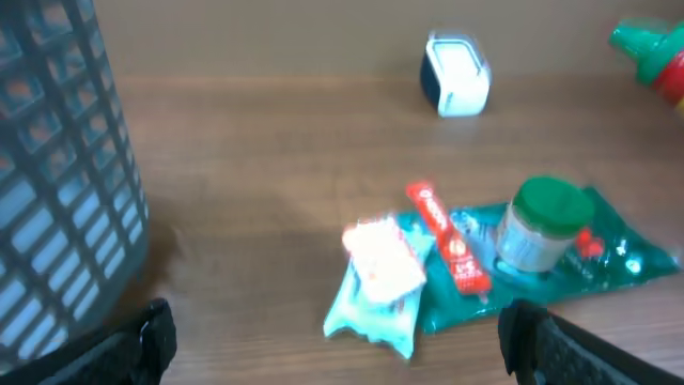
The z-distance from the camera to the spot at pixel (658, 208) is 46.4 cm.
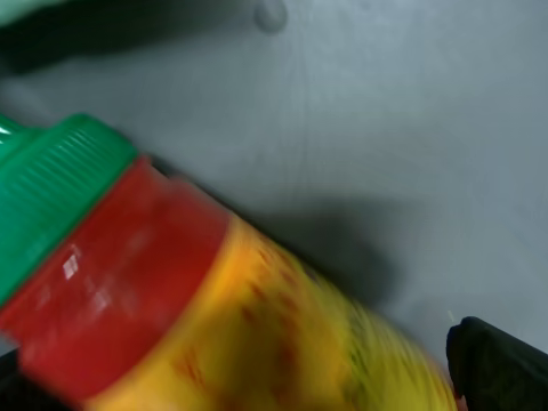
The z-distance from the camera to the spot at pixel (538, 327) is 14.0 cm.
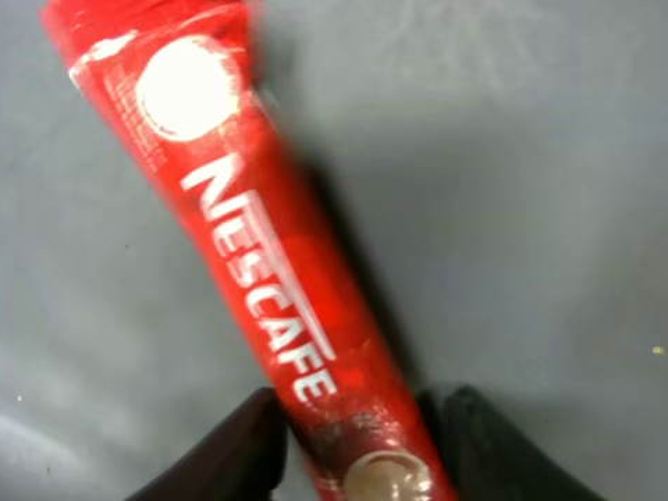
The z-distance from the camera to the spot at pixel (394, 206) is 9.0 cm.
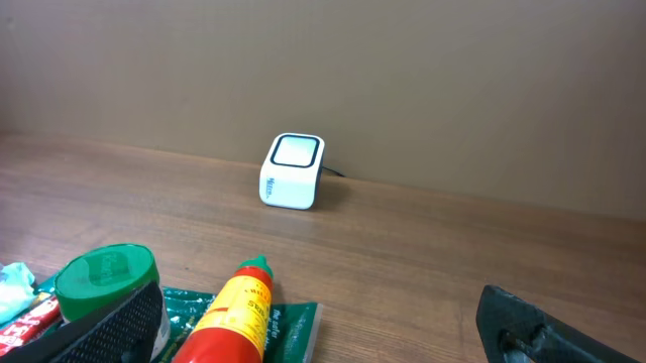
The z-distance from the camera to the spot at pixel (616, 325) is 34.1 cm.
